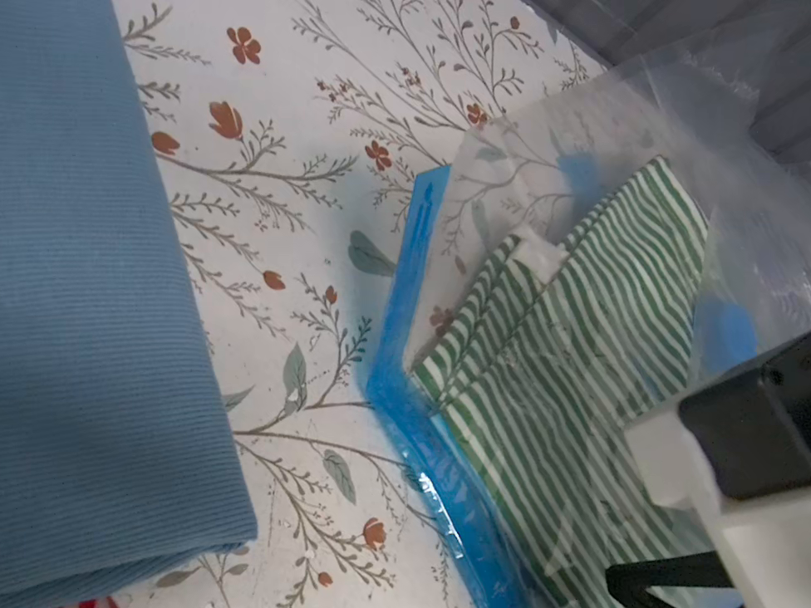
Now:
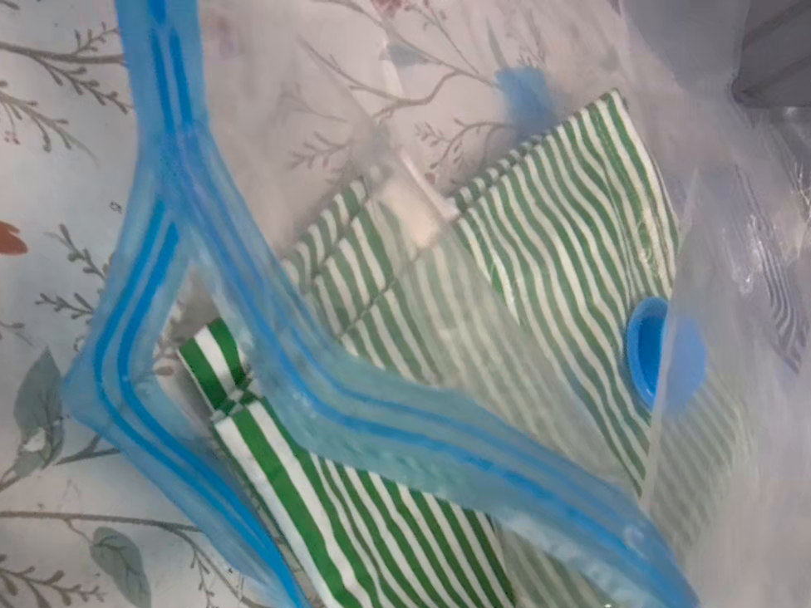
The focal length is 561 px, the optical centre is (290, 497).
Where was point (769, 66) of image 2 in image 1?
[790, 130]
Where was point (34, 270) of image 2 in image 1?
[289, 298]
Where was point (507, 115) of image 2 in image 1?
[566, 187]
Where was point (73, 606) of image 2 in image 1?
[315, 494]
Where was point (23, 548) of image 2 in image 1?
[290, 456]
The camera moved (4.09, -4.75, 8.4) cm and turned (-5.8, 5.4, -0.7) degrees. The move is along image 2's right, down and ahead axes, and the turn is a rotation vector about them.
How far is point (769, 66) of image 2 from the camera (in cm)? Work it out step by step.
Match in image 1: (790, 130)
Lens distortion: small, but non-square pixels can throw off triangulation
Depth ≈ 42.5 cm
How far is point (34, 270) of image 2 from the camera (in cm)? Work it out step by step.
Match in image 1: (289, 298)
Lens distortion: small, but non-square pixels can throw off triangulation
Depth ≈ 13.5 cm
